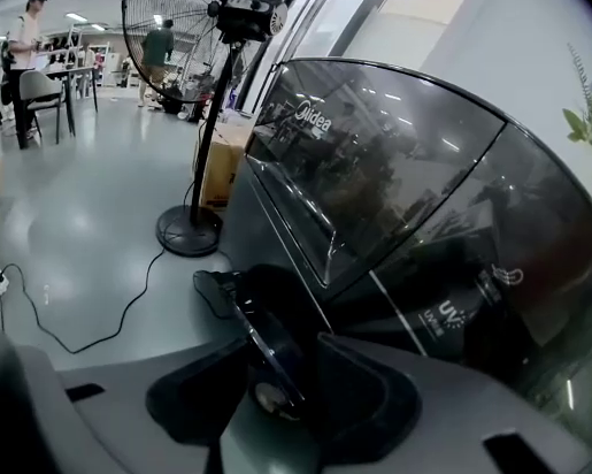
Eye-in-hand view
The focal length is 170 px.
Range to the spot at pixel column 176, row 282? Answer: 688 millimetres
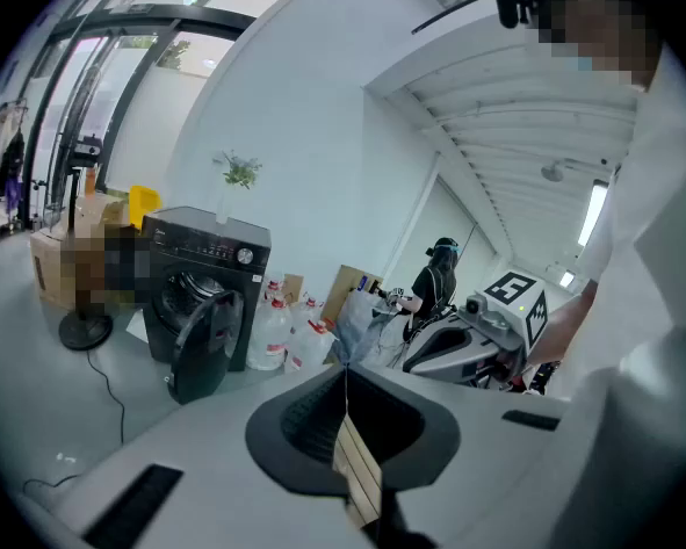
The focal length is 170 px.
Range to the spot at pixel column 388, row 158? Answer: 1535 millimetres
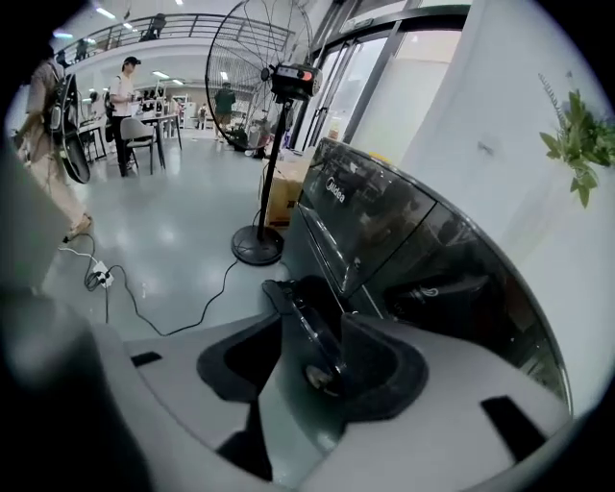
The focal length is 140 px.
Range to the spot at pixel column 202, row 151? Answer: 2263 millimetres
